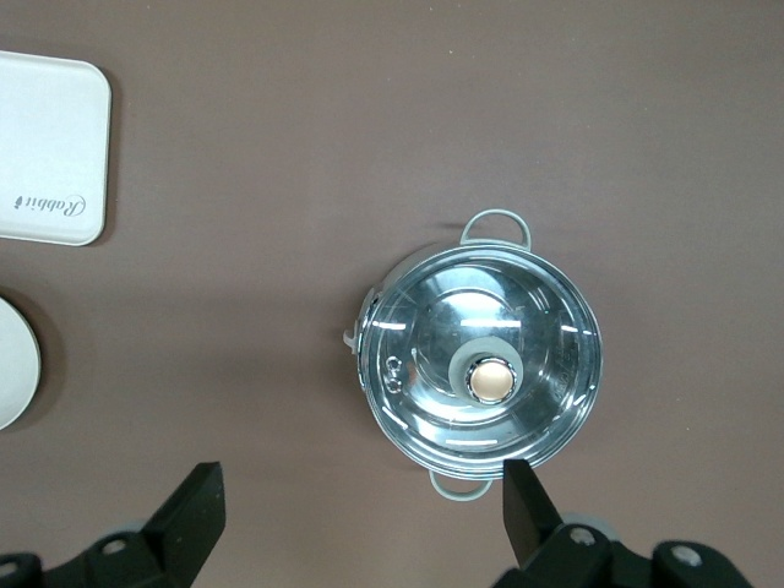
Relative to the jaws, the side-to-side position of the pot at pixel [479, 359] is 91 mm right.
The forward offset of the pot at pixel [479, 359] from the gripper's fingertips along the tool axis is 271 mm.
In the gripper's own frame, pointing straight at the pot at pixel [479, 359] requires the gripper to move down.
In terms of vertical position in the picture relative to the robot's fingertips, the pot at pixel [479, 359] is further up.
